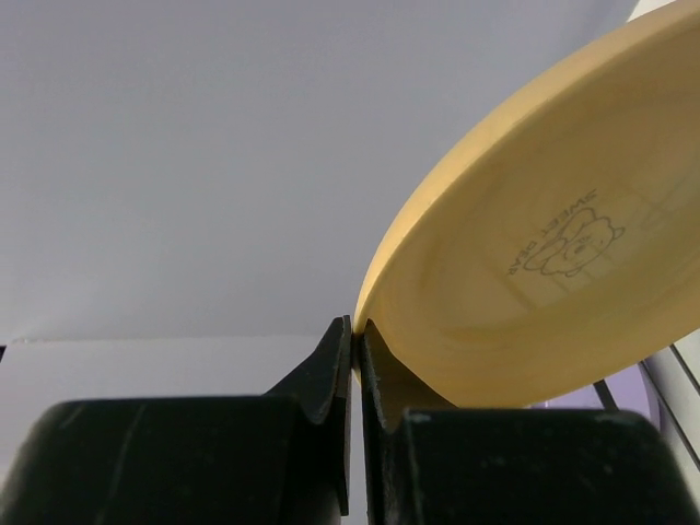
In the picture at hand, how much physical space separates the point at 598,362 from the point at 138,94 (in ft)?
1.641

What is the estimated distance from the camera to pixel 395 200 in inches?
25.04

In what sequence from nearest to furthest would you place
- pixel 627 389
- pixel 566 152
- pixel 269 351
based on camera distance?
pixel 566 152
pixel 627 389
pixel 269 351

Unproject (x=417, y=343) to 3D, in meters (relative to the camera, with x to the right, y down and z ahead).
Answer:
(0.024, 0.031, 0.179)

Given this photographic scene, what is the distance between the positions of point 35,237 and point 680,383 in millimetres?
818

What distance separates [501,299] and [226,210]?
51.3 cm

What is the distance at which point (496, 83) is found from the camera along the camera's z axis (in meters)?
0.490

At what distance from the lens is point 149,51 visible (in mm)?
430

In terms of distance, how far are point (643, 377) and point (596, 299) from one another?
233 mm

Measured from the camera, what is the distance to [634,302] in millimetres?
205

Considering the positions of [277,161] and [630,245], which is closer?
[630,245]

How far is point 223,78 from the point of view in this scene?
46.0 cm

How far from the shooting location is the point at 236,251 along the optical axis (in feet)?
2.295

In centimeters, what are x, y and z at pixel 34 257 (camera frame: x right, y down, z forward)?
(-51.3, -1.9, 67.2)

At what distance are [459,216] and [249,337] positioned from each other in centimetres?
86.6

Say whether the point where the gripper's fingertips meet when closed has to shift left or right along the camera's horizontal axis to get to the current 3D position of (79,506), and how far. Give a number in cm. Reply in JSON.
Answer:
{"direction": "left", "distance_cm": 1.8}

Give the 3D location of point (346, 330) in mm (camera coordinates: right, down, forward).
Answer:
(-4, 18, 128)

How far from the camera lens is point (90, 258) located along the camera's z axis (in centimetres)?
68.6

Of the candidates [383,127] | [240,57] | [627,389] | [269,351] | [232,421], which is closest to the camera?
[232,421]

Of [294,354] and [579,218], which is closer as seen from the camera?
[579,218]

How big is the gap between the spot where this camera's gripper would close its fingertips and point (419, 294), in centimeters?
2.8

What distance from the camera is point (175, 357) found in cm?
89.1

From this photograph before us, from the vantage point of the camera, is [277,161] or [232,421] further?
[277,161]

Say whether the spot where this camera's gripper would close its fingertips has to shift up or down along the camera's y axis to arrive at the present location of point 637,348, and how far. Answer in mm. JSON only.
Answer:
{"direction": "down", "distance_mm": 21}

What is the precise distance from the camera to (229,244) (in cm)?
68.4

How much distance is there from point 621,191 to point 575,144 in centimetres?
3.9

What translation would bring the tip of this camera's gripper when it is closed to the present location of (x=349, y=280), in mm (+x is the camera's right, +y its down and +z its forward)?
(-16, 3, 648)
